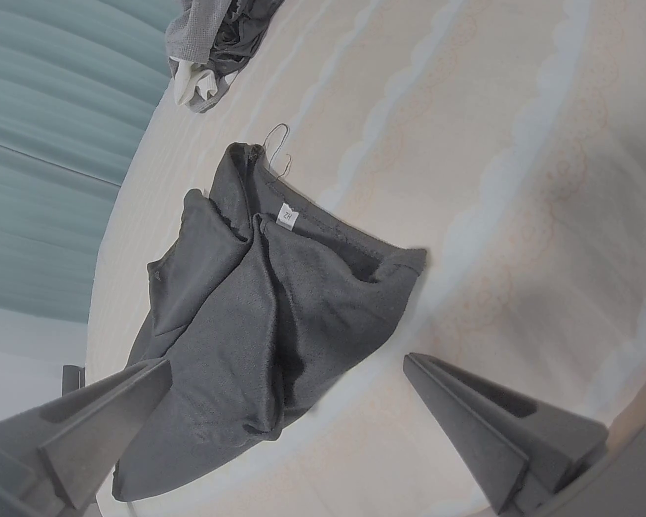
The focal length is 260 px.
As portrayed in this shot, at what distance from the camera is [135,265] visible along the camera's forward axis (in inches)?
16.27

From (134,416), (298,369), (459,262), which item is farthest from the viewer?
(298,369)

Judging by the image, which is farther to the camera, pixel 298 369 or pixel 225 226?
pixel 225 226

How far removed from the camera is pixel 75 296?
161.6 centimetres

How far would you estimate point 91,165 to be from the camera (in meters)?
1.126

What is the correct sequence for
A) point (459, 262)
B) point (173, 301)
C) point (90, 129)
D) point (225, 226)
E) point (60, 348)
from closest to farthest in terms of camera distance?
point (459, 262) → point (225, 226) → point (173, 301) → point (90, 129) → point (60, 348)

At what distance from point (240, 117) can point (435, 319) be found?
265mm

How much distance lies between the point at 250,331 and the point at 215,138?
0.826 ft

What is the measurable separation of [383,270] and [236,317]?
100mm

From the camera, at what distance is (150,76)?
1012 mm

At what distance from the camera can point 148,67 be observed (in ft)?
3.195

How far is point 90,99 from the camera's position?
894 millimetres

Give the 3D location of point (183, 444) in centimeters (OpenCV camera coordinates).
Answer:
(-11.4, 16.7, 17.7)

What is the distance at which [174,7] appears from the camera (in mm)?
823

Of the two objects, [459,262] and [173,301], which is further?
[173,301]

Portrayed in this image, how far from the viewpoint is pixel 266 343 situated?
0.130m

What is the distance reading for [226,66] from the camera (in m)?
0.274

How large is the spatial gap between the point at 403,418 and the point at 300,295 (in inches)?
2.92

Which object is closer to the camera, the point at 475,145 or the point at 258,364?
the point at 475,145

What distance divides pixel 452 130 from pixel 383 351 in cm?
10.3

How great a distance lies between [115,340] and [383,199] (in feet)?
2.033

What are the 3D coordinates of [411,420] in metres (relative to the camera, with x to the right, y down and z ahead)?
(0.038, 0.066, 0.096)

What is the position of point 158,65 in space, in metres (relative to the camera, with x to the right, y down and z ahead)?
(-0.885, -1.068, 0.996)
